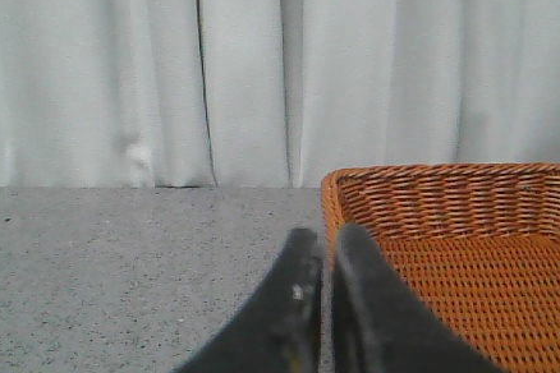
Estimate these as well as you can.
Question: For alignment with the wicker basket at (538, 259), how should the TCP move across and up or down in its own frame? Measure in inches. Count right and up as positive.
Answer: (6.9, -8.2)

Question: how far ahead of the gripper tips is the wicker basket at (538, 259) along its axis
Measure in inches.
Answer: 13.3

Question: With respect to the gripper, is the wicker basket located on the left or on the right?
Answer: right

